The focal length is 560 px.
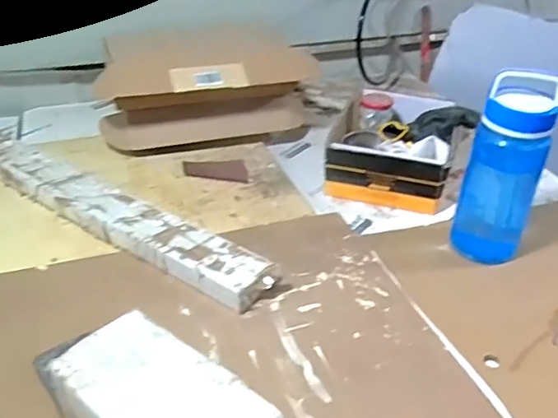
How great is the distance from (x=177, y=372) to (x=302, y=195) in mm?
568

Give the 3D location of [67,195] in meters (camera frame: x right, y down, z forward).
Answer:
(-0.346, -0.022, 0.921)

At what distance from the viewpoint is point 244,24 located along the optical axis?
4.905 feet

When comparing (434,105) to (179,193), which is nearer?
(179,193)

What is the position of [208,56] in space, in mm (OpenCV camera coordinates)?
(-148, -321, 1186)

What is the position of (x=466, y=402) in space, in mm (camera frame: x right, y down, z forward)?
(209, 216, 630)

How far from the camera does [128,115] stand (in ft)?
3.58

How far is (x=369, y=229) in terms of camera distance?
0.96m

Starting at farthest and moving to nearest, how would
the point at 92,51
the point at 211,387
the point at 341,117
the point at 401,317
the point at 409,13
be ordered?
the point at 409,13, the point at 92,51, the point at 341,117, the point at 401,317, the point at 211,387

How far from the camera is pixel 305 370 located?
668 millimetres

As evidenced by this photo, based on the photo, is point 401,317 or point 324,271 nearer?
point 401,317

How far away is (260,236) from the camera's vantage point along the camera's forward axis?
87.4 cm

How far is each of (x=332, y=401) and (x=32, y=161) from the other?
685 millimetres

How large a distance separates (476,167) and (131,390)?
0.58 metres

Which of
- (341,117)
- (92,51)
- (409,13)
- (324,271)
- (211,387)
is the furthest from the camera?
(409,13)

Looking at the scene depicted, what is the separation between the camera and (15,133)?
1.23 metres

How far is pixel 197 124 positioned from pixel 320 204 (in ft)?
1.06

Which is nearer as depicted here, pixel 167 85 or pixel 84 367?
pixel 84 367

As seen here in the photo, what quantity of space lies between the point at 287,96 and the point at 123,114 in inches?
13.41

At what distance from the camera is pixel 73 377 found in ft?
1.63

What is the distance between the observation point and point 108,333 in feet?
1.77

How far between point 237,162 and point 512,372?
603mm

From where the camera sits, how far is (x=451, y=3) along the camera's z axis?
152.8 centimetres
